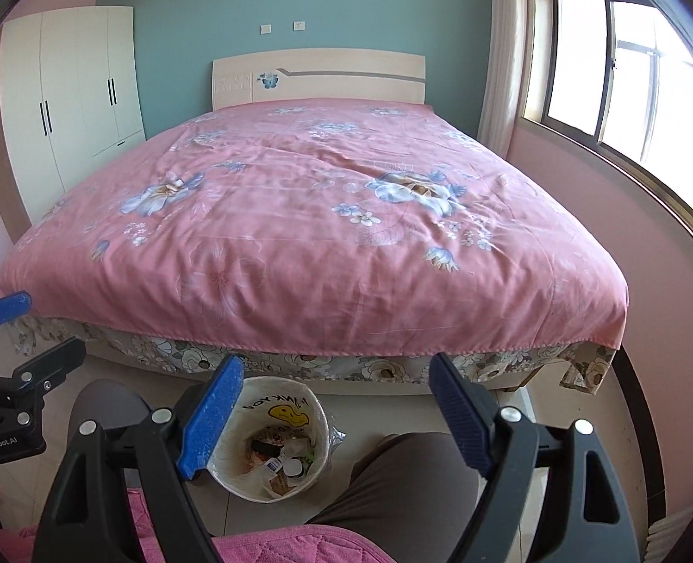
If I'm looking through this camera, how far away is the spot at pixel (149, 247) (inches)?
Estimated at 16.2 inches.

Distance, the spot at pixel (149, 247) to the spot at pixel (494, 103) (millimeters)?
Around 2372 millimeters, point to point.

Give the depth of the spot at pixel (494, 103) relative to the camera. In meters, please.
It's 1.671 meters away.

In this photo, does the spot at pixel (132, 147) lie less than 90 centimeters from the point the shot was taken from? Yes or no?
No

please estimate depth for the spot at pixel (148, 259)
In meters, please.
I'd say 0.396 meters.

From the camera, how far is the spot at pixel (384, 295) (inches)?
Roughly 15.7 inches from the viewpoint.

